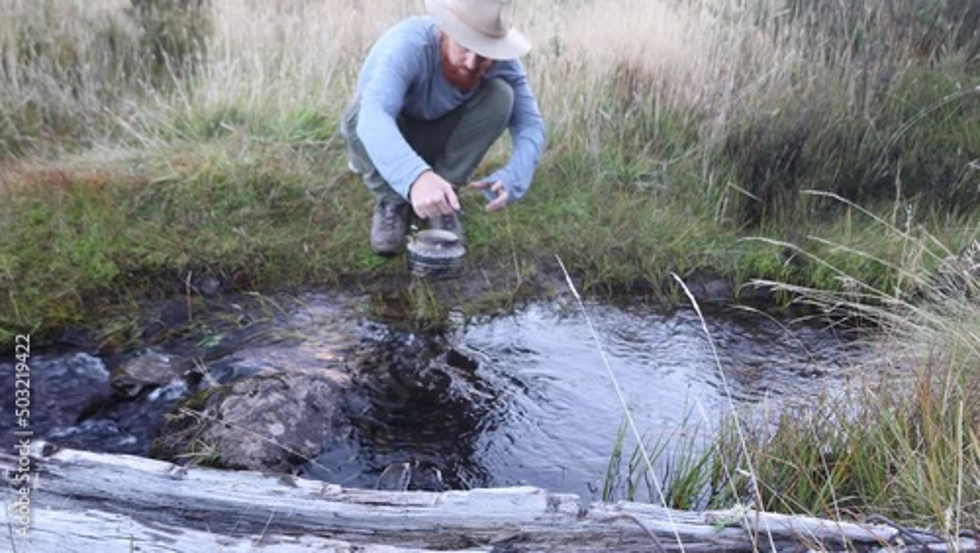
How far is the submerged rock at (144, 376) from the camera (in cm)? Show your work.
Edges: (112, 386), (184, 360)
Physical size ≈ 26.3 cm
Size in the image = √((184 − 112)² + (386 − 360)²) = 77 px
Focal length ≈ 960 px
Distance from the camera = focal length × physical size / size in the image = 960 × 26.3 / 77 = 327.9 cm
